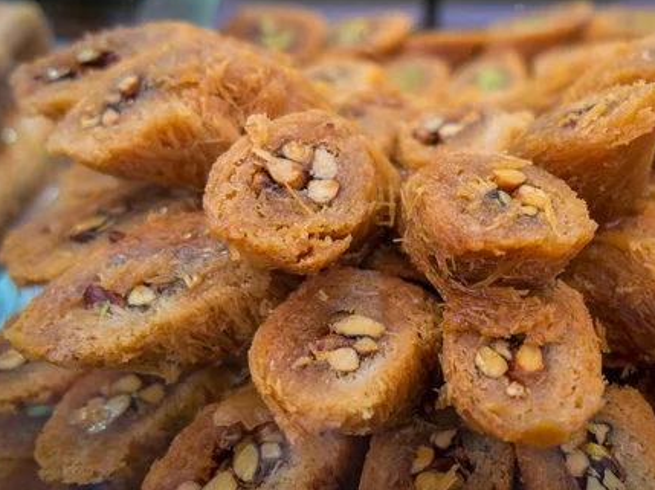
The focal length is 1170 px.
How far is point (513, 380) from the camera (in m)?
0.20
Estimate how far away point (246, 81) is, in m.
0.24
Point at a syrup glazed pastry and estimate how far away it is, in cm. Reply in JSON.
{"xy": [150, 304], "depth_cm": 22.1}
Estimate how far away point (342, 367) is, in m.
0.20
